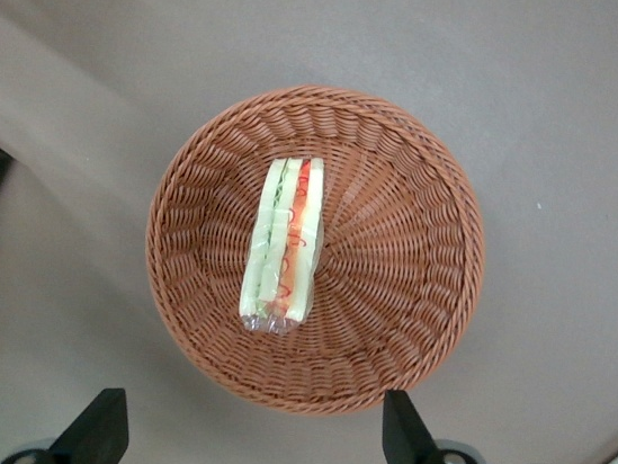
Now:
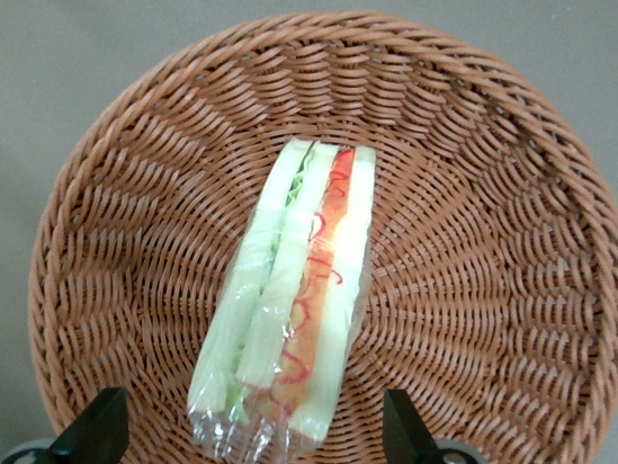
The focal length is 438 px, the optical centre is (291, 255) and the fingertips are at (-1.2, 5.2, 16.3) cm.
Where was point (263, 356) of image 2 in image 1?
[268, 288]
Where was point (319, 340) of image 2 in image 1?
[295, 276]
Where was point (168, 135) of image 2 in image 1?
[203, 171]
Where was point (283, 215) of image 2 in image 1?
[272, 214]
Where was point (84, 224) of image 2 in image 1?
[168, 231]
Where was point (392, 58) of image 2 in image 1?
[320, 108]
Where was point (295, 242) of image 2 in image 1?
[279, 229]
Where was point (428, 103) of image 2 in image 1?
[349, 125]
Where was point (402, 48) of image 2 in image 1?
[323, 104]
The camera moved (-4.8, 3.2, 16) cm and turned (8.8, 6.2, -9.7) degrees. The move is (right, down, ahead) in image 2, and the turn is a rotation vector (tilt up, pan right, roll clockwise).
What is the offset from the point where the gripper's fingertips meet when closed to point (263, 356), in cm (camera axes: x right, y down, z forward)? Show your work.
Match in image 1: (268, 288)
Lens distortion: small
Corrected for the turn = (268, 288) rotated by (-8.8, -6.2, 9.7) degrees = (208, 349)
Parallax in x = 208 - 263 = -55 px
Pixels from centre = 208 - 291 = -83 px
Depth = (focal length * move right - pixels from centre * move ahead) / parallax = (438 * (-4.8) - (-83) * 16) / (-55) = (-2102.4 - (-1328)) / (-55) = -774.4 / (-55) = 14.1 cm
Right of the camera = (x - centre x) * depth / focal length = (263 - 291) * 14.1 / 438 = -0.9 cm
Down from the camera = (y - centre y) * depth / focal length = (356 - 255) * 14.1 / 438 = 3.3 cm
Offset = (right, down, depth) - fingertips = (-0.9, 3.3, 14.1) - (-1.2, 5.2, 16.3) = (0.3, -1.9, -2.2) cm
Between the fingers? no
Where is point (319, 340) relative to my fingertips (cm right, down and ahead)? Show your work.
Match in image 1: (295, 276)
Lens distortion: small
Corrected for the turn = (295, 276) rotated by (-8.8, -6.2, 9.7) degrees = (238, 341)
Parallax in x = 238 - 319 = -81 px
Pixels from centre = 238 - 291 = -53 px
Depth = (focal length * move right - pixels from centre * move ahead) / parallax = (438 * (-4.8) - (-53) * 16) / (-81) = (-2102.4 - (-848)) / (-81) = -1254.4 / (-81) = 15.5 cm
Right of the camera = (x - centre x) * depth / focal length = (319 - 291) * 15.5 / 438 = 1.0 cm
Down from the camera = (y - centre y) * depth / focal length = (340 - 255) * 15.5 / 438 = 3.0 cm
Offset = (right, down, depth) - fingertips = (1.0, 3.0, 15.5) - (-1.2, 5.2, 16.3) = (2.2, -2.2, -0.8) cm
Between the fingers? no
